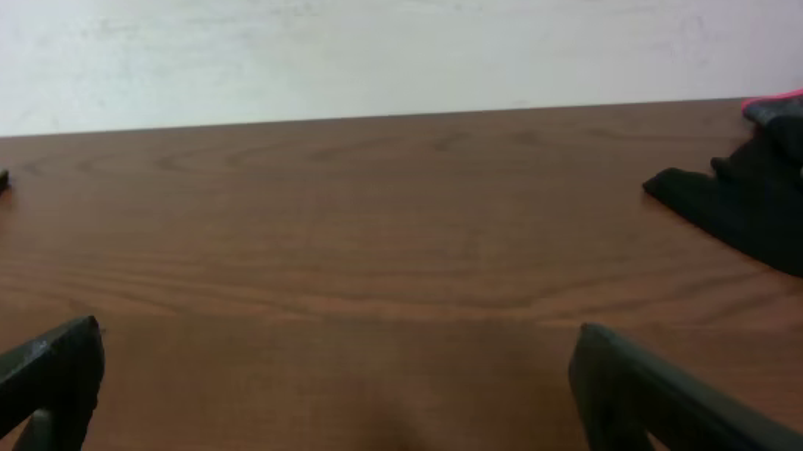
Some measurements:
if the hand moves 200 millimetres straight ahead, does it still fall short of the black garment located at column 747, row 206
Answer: Yes
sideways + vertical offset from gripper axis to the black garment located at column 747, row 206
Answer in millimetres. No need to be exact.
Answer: Right by 310 millimetres, down by 93 millimetres
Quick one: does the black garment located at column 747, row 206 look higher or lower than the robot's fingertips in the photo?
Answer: Higher
